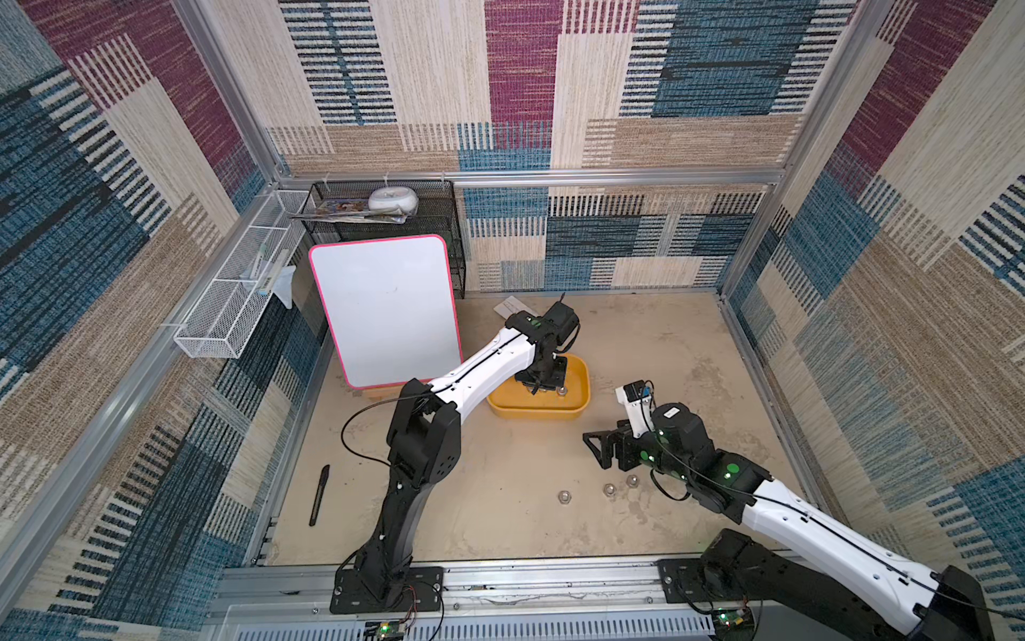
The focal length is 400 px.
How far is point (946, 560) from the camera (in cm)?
63.9
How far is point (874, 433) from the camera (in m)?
0.757
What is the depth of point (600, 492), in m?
0.859
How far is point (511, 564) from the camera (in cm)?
78.1
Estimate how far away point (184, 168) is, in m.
0.697
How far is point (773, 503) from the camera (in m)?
0.519
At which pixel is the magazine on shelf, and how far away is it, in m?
(344, 209), 0.934 m
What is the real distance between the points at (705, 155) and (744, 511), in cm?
77.5
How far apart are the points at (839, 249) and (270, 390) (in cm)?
126.3
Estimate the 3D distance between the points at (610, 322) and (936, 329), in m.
0.654
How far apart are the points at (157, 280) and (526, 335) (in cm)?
59.2
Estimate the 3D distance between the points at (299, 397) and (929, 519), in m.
1.305
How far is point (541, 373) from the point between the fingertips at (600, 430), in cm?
16.6
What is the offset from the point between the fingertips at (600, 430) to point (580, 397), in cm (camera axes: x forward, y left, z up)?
20.8, 0.7, 3.3
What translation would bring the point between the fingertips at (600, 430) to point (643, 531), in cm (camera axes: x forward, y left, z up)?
2.4, -9.1, -20.8
